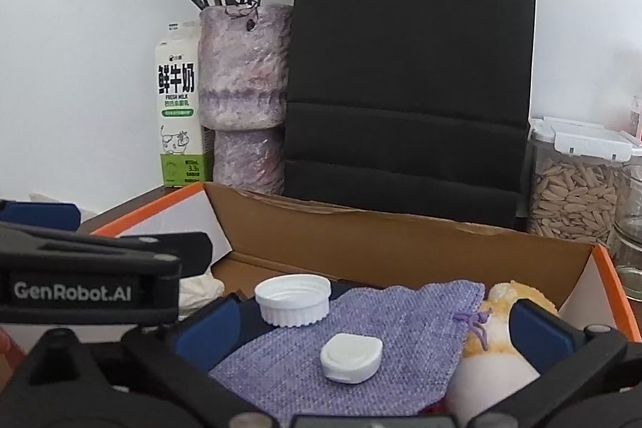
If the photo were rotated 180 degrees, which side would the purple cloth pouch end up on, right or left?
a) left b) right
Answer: a
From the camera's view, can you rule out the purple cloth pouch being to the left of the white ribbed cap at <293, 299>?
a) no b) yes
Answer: b
